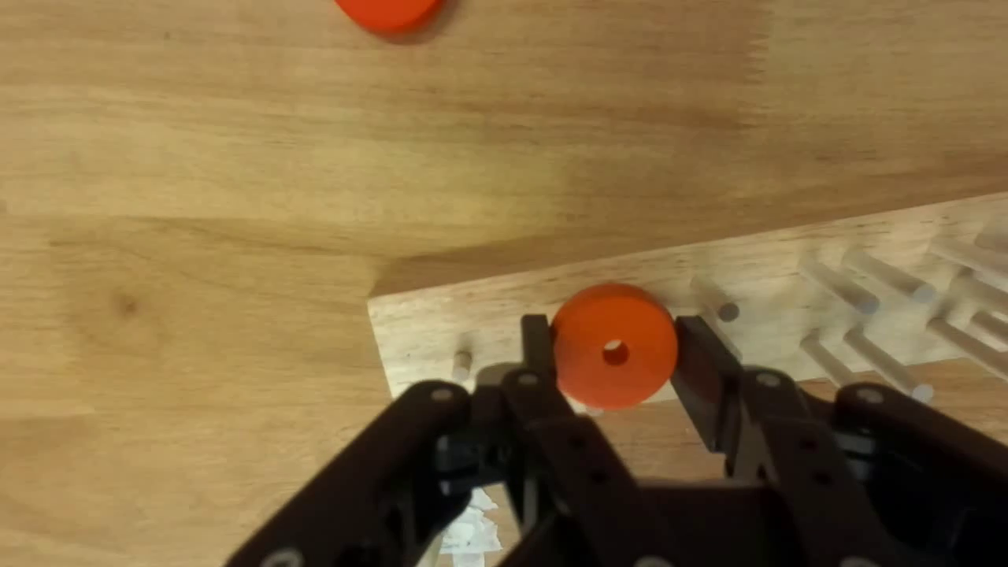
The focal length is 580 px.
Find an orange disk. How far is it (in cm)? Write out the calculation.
Position in the image: (602, 322)
Edges: (611, 282), (620, 409)
Apparent size = √((620 − 611)² + (409 − 282)²) = 127 px
Real size ≈ 3.5 cm
Distance from the camera = focal length × real size / apparent size = 580 × 3.5 / 127 = 16.0 cm
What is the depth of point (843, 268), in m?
0.182
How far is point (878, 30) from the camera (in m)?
0.168
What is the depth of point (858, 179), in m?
0.183
